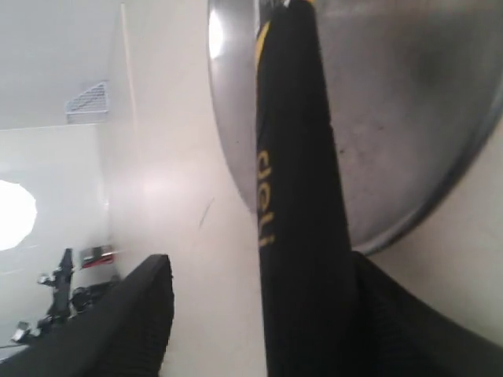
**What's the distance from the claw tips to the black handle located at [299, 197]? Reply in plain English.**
The separation between the fingertips and the black handle located at [299, 197] measures 1.7 inches.

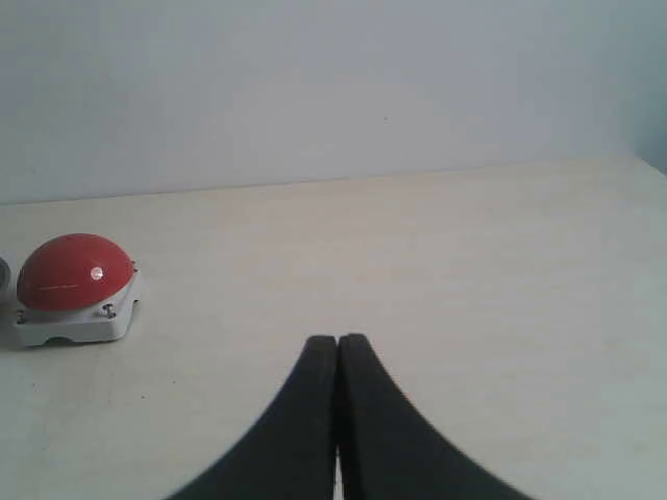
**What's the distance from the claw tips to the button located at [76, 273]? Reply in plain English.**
The separation between the fingertips and the button located at [76, 273] measures 14.3 inches.

